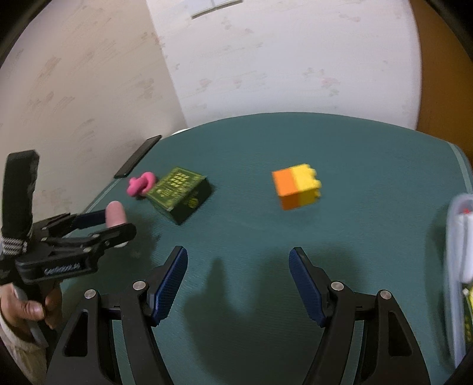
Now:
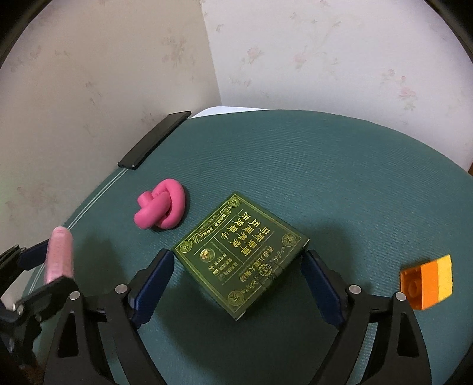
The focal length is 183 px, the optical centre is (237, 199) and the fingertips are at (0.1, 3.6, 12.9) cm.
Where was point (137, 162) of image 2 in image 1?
[127, 171]
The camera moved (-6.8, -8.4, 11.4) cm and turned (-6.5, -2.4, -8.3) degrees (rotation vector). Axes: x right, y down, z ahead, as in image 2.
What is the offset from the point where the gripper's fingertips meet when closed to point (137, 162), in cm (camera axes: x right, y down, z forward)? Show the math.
Same point in image 1: (127, 171)
Lens distortion: too large to triangulate
Depth by eye ≈ 25.6 cm
Right of the camera ≈ -15.9 cm
Down from the camera ≈ -6.0 cm
Offset = (right, down, depth) - fingertips = (-15.9, -6.0, 25.6) - (0.1, 3.6, 12.9) = (-16.0, -9.6, 12.7) cm
Between the fingers? no
